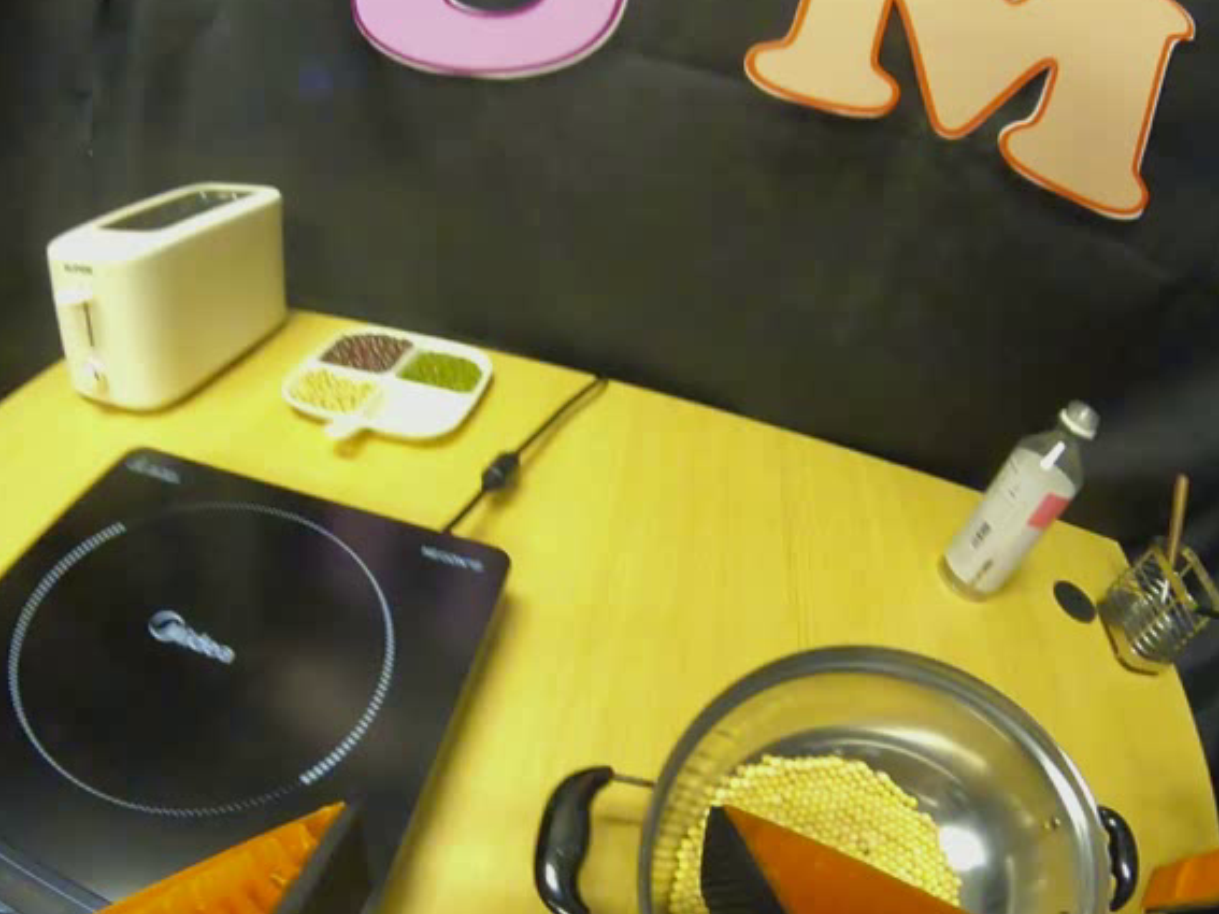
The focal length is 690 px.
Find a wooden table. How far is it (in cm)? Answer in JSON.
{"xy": [648, 562], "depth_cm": 45.6}
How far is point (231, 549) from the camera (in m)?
0.35
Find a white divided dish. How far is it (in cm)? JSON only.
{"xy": [385, 383], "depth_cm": 55.8}
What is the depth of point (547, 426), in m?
0.54
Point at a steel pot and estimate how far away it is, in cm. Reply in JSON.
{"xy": [990, 775], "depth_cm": 29.8}
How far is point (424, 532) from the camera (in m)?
0.39
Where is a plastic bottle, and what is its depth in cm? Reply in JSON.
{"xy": [1017, 500], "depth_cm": 39.9}
